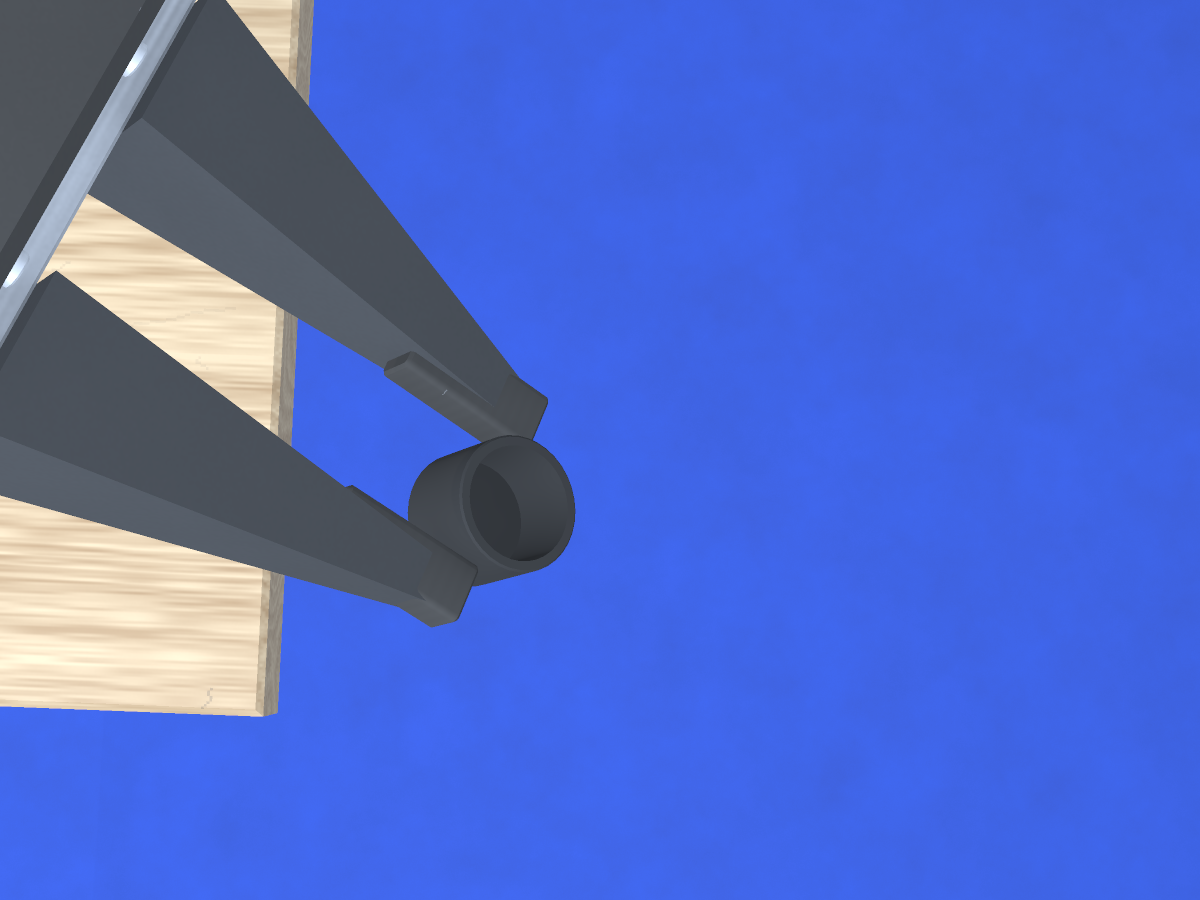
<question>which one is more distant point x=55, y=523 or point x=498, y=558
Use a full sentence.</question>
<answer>Seen from the camera, of point x=55, y=523 and point x=498, y=558 the further one is point x=55, y=523.</answer>
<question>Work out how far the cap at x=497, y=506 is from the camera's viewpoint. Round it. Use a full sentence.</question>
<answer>The depth of the cap at x=497, y=506 is 13 in.</answer>
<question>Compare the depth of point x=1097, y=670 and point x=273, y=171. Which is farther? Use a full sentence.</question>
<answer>As for point x=1097, y=670 and point x=273, y=171, the farther away is point x=1097, y=670.</answer>
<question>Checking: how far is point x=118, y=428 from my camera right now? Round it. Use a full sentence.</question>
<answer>The estimated depth of point x=118, y=428 from the camera is 11 in.</answer>
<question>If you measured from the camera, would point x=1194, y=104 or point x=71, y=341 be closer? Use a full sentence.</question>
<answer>Between point x=1194, y=104 and point x=71, y=341, the lens is nearest to point x=71, y=341.</answer>
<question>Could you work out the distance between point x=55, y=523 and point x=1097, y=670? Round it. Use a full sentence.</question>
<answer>A straight line from point x=55, y=523 to point x=1097, y=670 would be 42 in long.</answer>
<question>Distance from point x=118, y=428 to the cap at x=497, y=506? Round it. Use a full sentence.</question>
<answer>As the crow flies, the cap at x=497, y=506 to point x=118, y=428 is 3 in.</answer>
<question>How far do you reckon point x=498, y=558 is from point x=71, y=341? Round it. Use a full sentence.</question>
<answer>Taking depth into account, point x=498, y=558 and point x=71, y=341 are 3 in apart.</answer>
